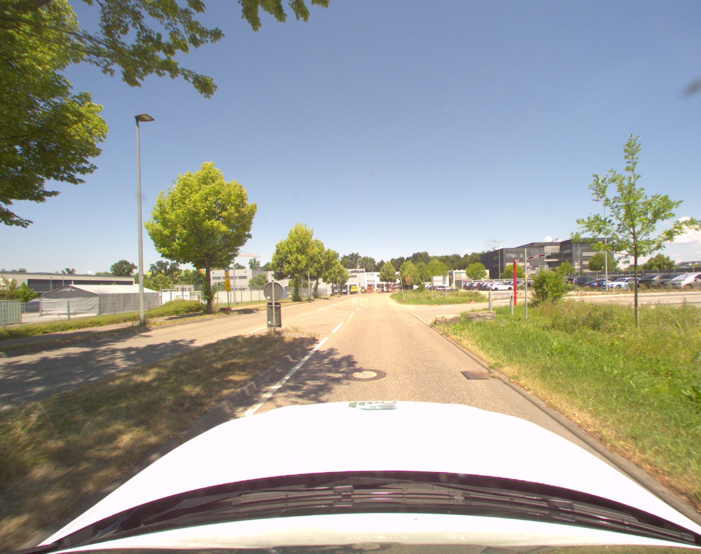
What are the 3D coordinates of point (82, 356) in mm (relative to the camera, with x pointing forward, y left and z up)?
(7114, 5982, -1770)

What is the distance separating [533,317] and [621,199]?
18.2 ft

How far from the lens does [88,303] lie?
4502 centimetres

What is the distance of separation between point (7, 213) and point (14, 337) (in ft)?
17.6

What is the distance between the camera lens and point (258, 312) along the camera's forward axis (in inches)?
841

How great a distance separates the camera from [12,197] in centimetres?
852

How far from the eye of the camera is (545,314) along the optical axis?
12.0 m

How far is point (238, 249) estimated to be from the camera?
1933 centimetres

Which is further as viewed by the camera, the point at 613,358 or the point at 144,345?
the point at 144,345

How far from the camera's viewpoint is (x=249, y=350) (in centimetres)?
696

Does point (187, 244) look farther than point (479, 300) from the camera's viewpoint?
No

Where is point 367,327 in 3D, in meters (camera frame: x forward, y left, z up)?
(12.00, -0.71, -2.01)

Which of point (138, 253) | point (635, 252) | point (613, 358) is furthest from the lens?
point (138, 253)

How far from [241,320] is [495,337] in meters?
12.3

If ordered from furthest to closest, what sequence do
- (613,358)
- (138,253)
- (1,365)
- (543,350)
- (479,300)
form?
(479,300) > (138,253) > (1,365) > (543,350) > (613,358)

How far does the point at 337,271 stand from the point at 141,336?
165 ft

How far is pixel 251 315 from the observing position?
18.6 meters

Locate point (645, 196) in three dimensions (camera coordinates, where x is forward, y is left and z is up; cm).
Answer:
(664, -681, 183)

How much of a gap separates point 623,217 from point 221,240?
18.6 m

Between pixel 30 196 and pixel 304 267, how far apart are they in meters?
25.2

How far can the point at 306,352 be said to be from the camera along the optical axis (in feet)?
24.3

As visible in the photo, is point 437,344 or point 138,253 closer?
point 437,344

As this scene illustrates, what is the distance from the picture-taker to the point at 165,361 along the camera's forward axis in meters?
5.87
